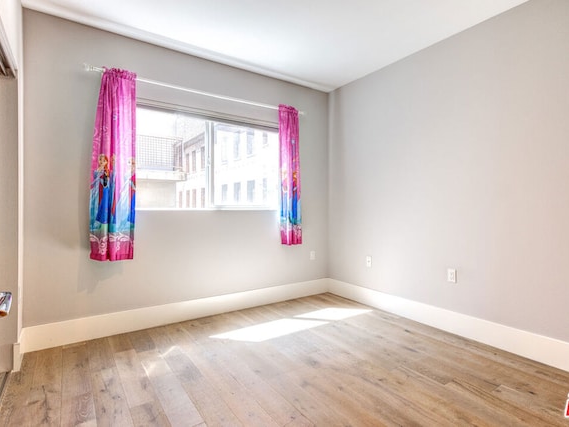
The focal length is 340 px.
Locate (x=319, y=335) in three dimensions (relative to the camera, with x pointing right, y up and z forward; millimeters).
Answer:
(292, -1008, 2786)

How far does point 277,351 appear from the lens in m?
2.50

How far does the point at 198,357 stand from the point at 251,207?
1612mm

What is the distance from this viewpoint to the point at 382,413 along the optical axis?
1.76 m

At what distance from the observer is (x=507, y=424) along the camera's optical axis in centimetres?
165

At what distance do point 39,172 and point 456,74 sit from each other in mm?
3350

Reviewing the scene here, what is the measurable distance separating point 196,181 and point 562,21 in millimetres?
3035

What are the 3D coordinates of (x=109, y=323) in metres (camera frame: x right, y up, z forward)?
(-1.42, -0.90, 2.79)

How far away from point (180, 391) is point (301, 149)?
2.73 meters

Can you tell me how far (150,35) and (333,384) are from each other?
2998 millimetres

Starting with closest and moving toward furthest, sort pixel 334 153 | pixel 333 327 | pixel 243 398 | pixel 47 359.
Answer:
pixel 243 398 < pixel 47 359 < pixel 333 327 < pixel 334 153

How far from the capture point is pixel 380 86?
11.2ft

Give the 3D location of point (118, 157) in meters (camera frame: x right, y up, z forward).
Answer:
(-1.31, 0.44, 2.71)

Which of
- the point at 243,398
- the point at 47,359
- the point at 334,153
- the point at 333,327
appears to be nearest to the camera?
the point at 243,398

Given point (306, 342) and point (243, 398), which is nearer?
point (243, 398)

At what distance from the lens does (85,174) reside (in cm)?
271

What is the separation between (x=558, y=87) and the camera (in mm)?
2176

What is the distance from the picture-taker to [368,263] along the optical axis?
359cm

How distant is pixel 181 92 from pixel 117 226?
4.38 feet

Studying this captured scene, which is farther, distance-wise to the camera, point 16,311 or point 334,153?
point 334,153

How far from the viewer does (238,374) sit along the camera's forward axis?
2176 mm

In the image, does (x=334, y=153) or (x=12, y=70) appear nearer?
(x=12, y=70)

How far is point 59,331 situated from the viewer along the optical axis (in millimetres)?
2606
